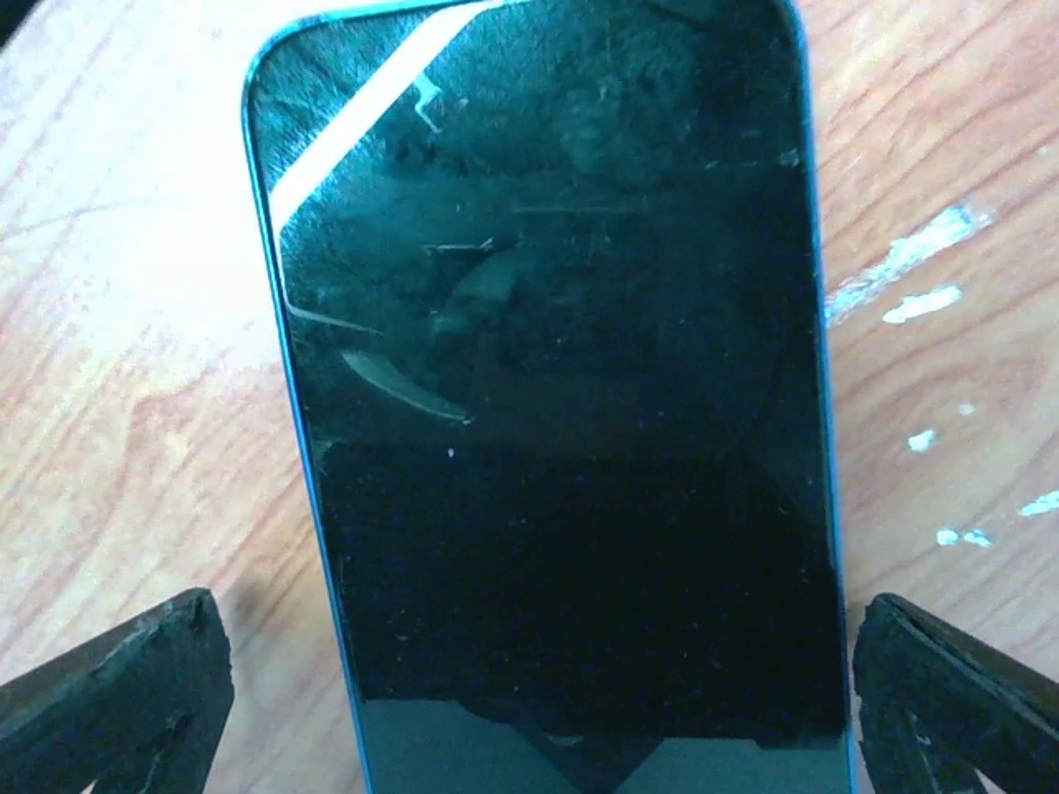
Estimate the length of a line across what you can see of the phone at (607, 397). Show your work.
Actual size ≈ 7.2 cm
Edges: (296, 419), (826, 383)
Size in pixels = √((826 - 296)² + (419 - 383)²) = 531 px
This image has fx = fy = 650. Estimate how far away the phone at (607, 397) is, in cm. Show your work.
Depth = focal length × actual size / size in pixels = 650 × 7.2 / 531 = 8.8 cm
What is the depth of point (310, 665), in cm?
10.4
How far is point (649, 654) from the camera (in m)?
0.092
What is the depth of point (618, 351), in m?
0.087
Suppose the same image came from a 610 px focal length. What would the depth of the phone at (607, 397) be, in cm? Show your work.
Depth = focal length × actual size / size in pixels = 610 × 7.2 / 531 = 8.3 cm
